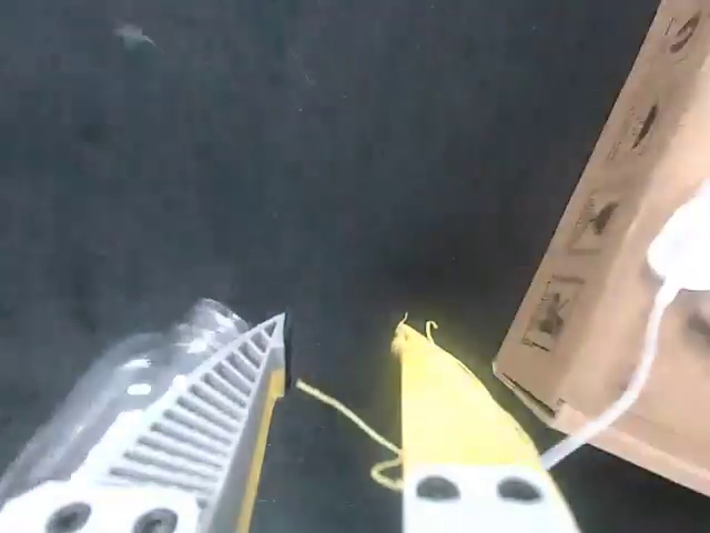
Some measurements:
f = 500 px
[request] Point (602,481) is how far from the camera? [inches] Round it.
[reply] Estimated at 7 in.
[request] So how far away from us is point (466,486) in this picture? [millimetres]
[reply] Point (466,486) sits about 76 mm away.
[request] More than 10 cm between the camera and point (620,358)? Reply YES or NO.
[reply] YES
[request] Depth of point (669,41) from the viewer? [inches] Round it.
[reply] Estimated at 6 in.
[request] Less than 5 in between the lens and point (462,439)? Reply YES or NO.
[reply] YES
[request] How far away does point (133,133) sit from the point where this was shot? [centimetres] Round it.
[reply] It's roughly 17 cm from the lens.
